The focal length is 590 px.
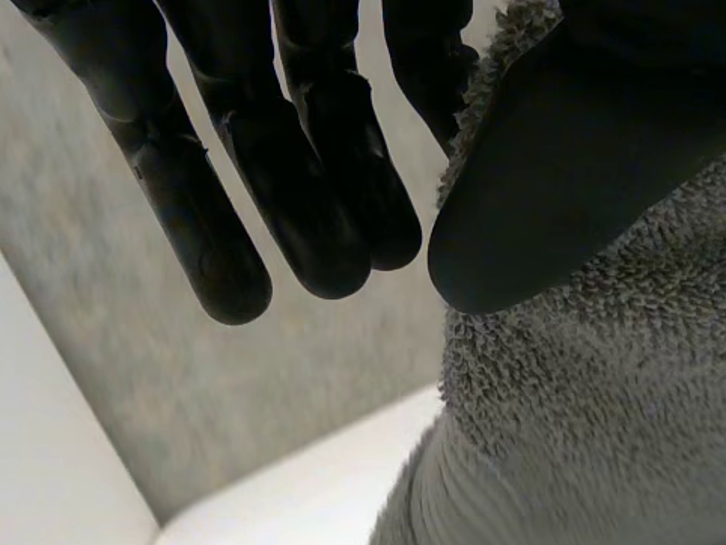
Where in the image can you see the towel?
[671, 419]

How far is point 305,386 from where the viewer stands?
0.741m

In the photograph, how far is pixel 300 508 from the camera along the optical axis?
0.575 metres

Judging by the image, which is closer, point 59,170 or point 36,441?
point 36,441

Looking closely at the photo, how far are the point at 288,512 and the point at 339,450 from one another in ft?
0.375

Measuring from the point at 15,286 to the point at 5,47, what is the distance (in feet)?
0.881

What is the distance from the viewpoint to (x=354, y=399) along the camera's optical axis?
2.446 ft

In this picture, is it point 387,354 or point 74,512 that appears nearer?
point 74,512

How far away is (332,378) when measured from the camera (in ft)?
2.436

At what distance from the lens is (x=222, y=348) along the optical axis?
733 millimetres

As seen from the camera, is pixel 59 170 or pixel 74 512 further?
pixel 59 170

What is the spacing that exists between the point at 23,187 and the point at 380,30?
45.4cm

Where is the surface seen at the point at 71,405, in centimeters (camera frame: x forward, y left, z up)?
(67.9, 32.8, -15.1)

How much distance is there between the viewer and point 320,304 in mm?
736

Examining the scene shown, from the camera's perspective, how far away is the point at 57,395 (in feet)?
2.175

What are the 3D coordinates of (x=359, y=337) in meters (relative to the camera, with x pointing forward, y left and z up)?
(0.742, 0.004, -0.083)

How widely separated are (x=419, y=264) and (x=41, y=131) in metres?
0.464

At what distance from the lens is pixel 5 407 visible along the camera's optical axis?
0.566 meters
